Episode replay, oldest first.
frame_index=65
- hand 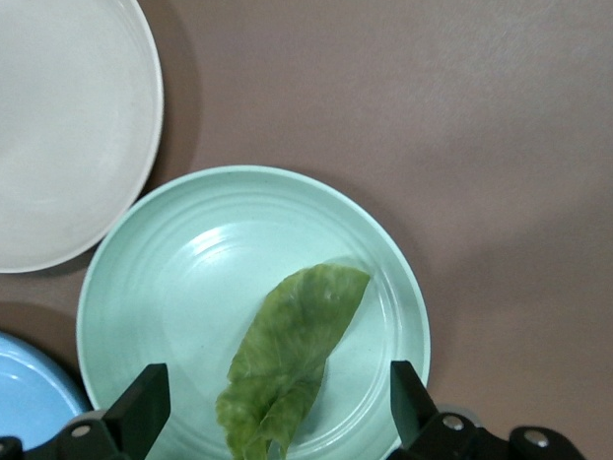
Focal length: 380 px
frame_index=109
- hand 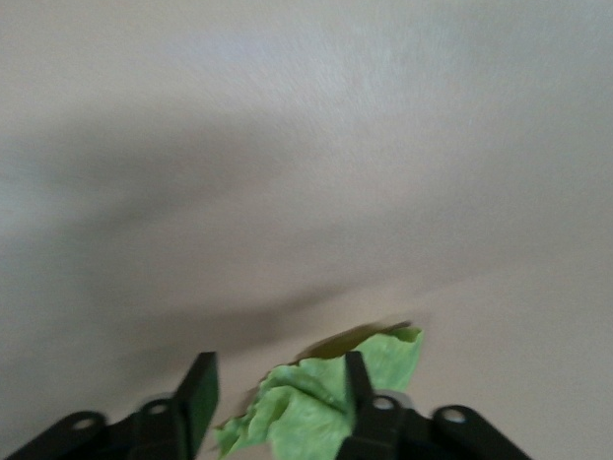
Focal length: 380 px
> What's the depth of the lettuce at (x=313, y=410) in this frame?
Roughly 23.0 centimetres
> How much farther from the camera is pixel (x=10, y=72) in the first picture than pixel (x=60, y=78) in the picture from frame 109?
5.5 centimetres
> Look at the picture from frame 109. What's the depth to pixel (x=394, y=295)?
Roughly 22.4 centimetres
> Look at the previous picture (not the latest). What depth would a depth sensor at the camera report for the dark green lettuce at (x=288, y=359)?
Roughly 20.5 centimetres
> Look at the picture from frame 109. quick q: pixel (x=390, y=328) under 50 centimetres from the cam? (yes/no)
Yes
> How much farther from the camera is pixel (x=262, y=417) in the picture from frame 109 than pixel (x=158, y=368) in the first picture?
8.5 centimetres
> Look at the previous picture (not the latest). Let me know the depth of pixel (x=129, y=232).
Roughly 20.5 centimetres
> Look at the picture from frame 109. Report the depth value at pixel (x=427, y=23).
Roughly 18.5 centimetres
